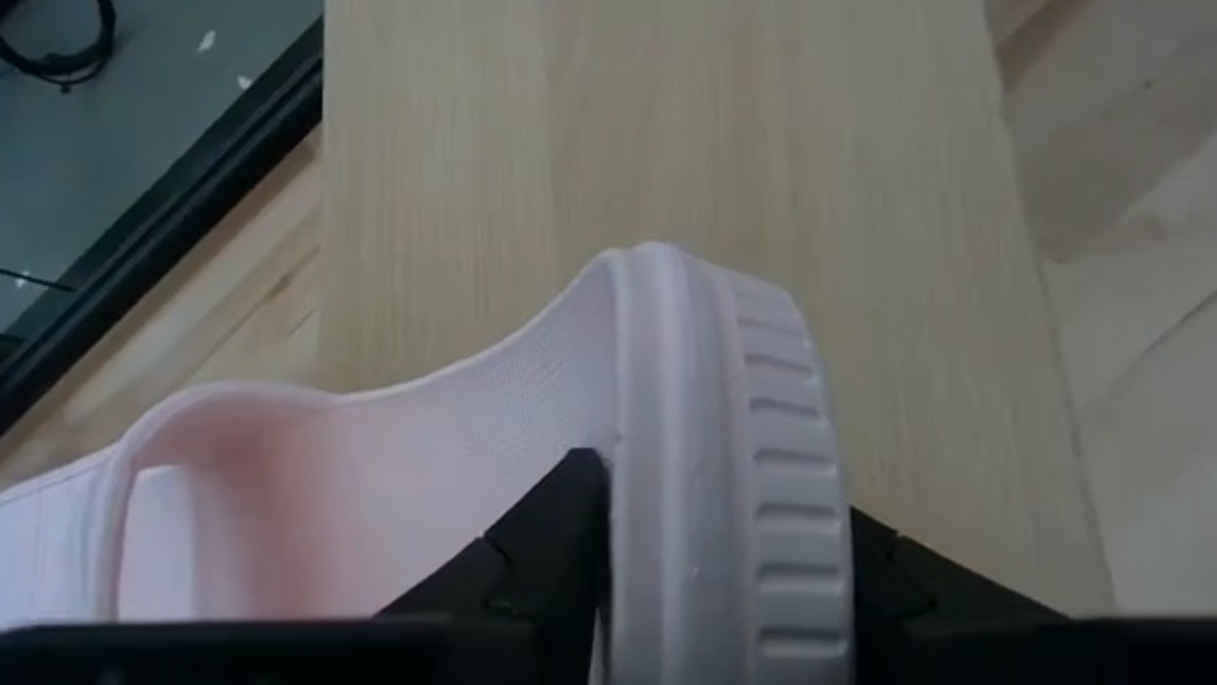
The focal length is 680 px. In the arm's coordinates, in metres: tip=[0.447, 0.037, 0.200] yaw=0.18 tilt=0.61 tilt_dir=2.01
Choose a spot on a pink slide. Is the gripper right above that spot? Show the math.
Pink slide: at (625, 511)
Going straight down, the gripper lands at: (669, 490)
Gap right in the image ≈ -0.003 m
Gap up in the image ≈ -0.005 m
Image right, in the arm's axes = (cos(yaw), sin(yaw)) = (cos(0.18), sin(0.18)) = (0.984, 0.179)
Image up, in the arm's axes = (-sin(yaw), cos(yaw)) = (-0.179, 0.984)
Move = gap right × image right + gap up × image up = -0.003 × (0.984, 0.179) + (-0.005) × (-0.179, 0.984) = (-0.002, -0.005) m
Target = tip + move = (0.447, 0.037) + (-0.002, -0.005) = (0.445, 0.032) m
Distance to move = √((-0.002)² + (-0.005)²) = 0.005 m
Lined up (within 0.02 m)? 0.005 < 0.02, so yes
